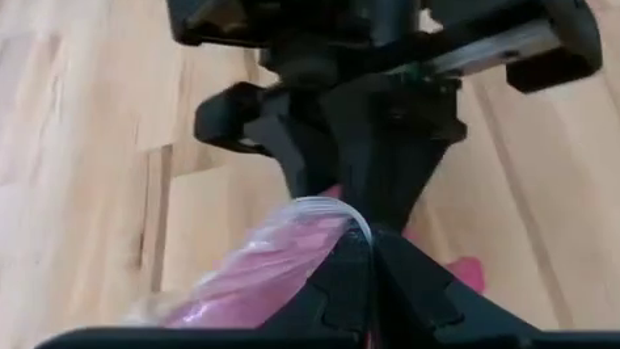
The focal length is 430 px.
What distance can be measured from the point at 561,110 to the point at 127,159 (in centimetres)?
31.2

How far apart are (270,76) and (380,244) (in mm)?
267

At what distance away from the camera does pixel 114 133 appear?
14.07 inches

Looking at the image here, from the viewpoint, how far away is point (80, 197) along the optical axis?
0.334 meters

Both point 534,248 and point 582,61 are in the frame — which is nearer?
point 582,61

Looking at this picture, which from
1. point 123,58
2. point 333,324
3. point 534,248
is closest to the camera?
point 333,324

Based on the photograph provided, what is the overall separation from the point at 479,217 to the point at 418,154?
92 millimetres

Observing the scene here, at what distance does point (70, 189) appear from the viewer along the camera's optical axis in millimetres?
341

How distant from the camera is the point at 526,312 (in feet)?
0.691

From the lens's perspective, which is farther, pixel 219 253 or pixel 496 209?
pixel 219 253

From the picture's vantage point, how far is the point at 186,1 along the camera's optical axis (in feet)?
0.493

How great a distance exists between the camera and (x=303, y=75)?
0.598 ft

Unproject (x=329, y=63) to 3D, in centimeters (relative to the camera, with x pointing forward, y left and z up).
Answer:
(17.3, -0.8, 4.5)

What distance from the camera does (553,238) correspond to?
0.223m

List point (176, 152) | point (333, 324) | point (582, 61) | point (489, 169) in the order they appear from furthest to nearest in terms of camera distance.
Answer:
1. point (176, 152)
2. point (489, 169)
3. point (582, 61)
4. point (333, 324)

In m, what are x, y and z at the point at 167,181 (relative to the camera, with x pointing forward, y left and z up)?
(0.317, 0.104, -0.005)

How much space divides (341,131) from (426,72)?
0.125 ft

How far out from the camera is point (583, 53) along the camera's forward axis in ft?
0.437

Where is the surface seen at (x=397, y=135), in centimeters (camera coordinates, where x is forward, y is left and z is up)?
(16.3, -3.4, 1.5)

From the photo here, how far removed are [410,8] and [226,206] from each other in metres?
0.178

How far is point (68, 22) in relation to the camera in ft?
1.497

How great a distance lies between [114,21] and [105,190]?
19.9 cm

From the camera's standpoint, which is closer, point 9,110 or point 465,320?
point 465,320
